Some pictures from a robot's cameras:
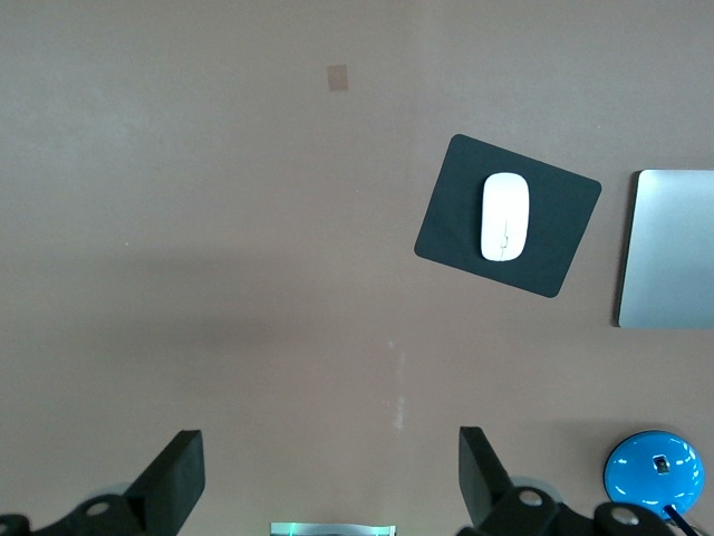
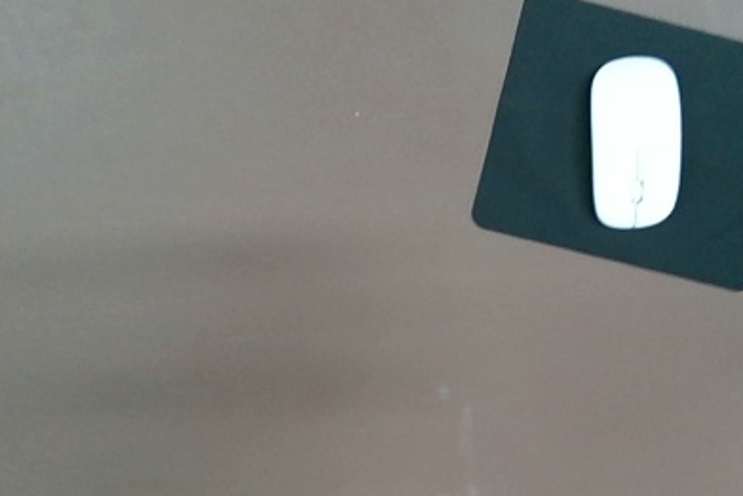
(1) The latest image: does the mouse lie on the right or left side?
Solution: right
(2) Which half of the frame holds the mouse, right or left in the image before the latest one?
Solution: right
